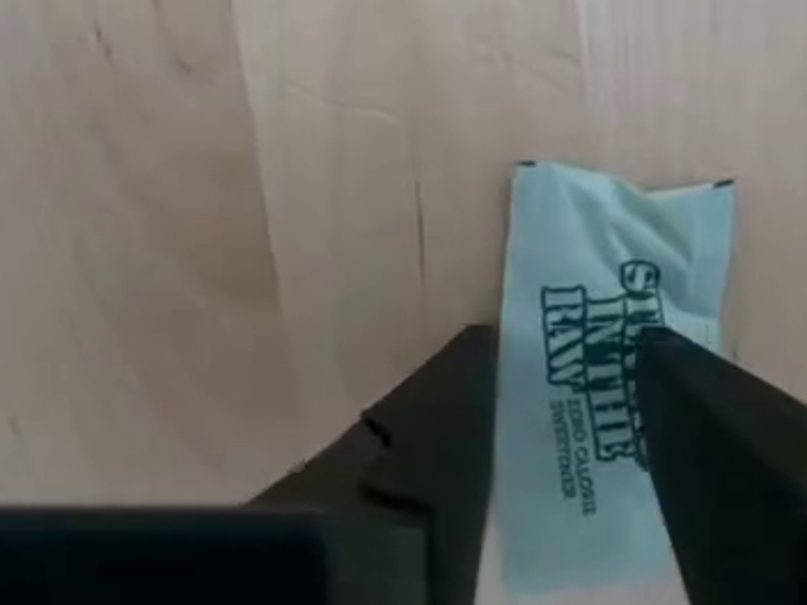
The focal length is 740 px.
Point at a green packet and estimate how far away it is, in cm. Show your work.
Pixel: (617, 262)
Edges: (587, 585), (626, 184)
Size in the image = √((626 - 587)² + (585 - 184)²) = 403 px
True size ≈ 5.7 cm
Depth = focal length × true size / size in the image = 740 × 5.7 / 403 = 10.5 cm
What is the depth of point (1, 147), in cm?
8.4
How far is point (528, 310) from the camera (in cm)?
9.7
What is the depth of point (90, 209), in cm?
8.7
